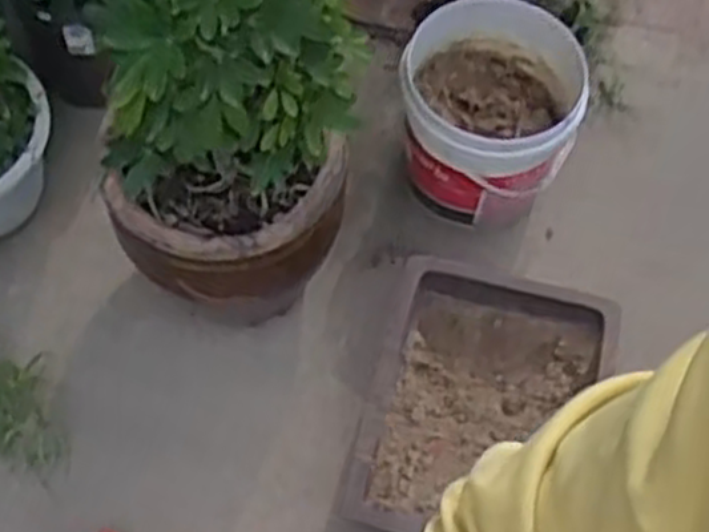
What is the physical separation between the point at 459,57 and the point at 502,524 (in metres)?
1.34

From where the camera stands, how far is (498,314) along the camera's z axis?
154.3cm

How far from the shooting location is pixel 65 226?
1.61 metres

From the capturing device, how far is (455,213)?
170.3 centimetres

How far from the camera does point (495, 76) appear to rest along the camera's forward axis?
5.482ft

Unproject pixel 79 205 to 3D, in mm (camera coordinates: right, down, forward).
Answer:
(-409, -86, 1596)

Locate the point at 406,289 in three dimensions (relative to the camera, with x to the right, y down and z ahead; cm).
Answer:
(7.6, 3.6, 153.2)

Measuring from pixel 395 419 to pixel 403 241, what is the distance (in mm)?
382

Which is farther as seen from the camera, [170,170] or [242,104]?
[170,170]

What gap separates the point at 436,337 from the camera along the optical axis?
1540 millimetres

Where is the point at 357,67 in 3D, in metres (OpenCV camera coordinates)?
(0.004, -0.238, 1.318)

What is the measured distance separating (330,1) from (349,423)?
0.58 m

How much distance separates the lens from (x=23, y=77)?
156.0 cm

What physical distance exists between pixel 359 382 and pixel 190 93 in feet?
1.86

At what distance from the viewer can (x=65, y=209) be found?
1606 millimetres

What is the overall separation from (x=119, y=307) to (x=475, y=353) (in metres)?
0.56

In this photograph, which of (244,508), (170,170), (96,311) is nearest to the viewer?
(170,170)

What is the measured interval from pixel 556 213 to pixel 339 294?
0.42m

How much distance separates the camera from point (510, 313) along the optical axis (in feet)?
5.04

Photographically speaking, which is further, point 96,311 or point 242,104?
point 96,311

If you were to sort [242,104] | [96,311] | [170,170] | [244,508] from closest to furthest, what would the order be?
[242,104]
[170,170]
[244,508]
[96,311]

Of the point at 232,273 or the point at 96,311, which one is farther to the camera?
the point at 96,311

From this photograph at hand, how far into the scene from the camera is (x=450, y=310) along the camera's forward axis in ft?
5.02
